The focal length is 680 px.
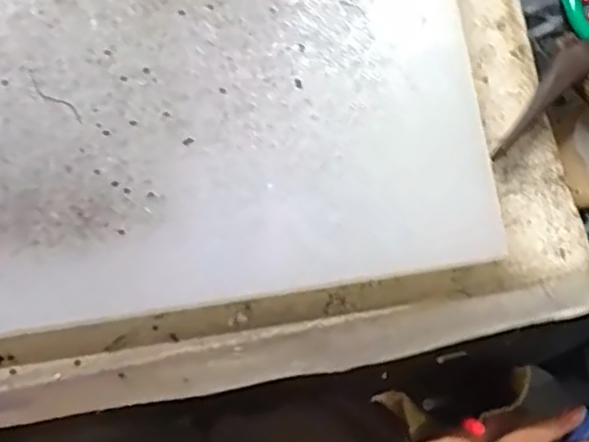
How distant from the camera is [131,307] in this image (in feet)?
1.17

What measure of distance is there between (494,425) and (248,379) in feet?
0.53

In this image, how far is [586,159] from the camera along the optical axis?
1.194 feet

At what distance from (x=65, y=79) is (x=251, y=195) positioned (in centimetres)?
12.5

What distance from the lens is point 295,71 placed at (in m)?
0.36

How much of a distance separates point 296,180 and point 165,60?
100 mm

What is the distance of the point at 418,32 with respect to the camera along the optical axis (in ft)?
1.15

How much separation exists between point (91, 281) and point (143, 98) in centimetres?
9.8

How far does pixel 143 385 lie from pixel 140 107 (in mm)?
144

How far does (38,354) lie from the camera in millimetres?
372

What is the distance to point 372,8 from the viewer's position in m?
0.36

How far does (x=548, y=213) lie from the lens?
34.6 centimetres

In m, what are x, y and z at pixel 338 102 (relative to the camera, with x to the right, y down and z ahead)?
(0.024, -0.063, 0.352)

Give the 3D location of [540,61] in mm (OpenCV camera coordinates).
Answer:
(141, -91, 365)

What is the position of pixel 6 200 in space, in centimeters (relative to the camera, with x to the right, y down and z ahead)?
(-14.4, -1.2, 36.8)

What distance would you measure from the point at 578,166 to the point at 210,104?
206mm

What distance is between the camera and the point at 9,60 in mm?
386

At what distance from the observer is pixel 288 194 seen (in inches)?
13.56
